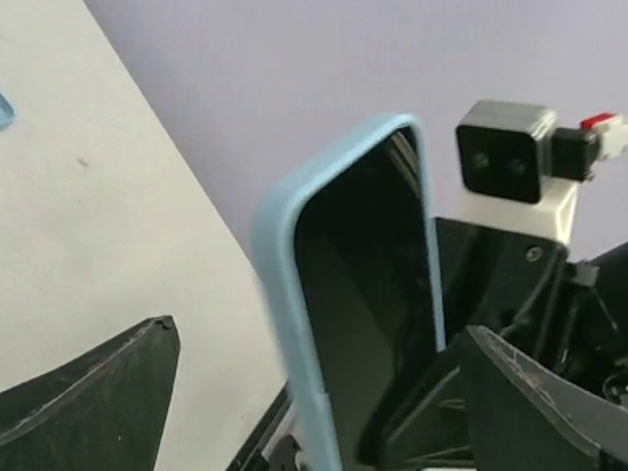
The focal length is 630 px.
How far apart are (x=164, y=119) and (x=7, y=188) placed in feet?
1.131

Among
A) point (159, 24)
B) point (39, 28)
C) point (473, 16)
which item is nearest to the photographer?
point (39, 28)

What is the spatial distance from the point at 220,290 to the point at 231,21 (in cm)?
33.8

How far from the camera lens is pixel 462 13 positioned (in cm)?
74.0

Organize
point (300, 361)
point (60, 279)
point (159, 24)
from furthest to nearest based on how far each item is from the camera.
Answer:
point (159, 24) → point (60, 279) → point (300, 361)

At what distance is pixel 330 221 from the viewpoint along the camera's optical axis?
172 mm

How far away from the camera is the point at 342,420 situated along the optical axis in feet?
0.641

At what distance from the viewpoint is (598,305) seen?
0.324m

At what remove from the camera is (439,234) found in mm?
287

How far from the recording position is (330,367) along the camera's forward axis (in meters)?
0.185

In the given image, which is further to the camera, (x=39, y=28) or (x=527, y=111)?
(x=39, y=28)

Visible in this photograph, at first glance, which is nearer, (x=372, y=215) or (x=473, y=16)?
(x=372, y=215)

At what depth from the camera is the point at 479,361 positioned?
0.126 metres

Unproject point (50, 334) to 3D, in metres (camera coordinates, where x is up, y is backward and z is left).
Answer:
(-0.076, -0.489, 0.203)

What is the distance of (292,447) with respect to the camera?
2.175 ft

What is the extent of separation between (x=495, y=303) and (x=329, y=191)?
12.3 cm

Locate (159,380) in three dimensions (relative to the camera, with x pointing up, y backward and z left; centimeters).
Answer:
(-3.2, -13.7, 3.4)

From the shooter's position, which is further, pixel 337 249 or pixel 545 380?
pixel 337 249

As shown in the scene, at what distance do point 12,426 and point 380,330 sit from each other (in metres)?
0.137

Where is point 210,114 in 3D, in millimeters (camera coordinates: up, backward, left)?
(157, -833, 134)

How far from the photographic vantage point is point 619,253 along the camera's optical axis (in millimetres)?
325

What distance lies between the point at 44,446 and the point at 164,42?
80.3cm

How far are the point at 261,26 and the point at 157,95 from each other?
167 millimetres
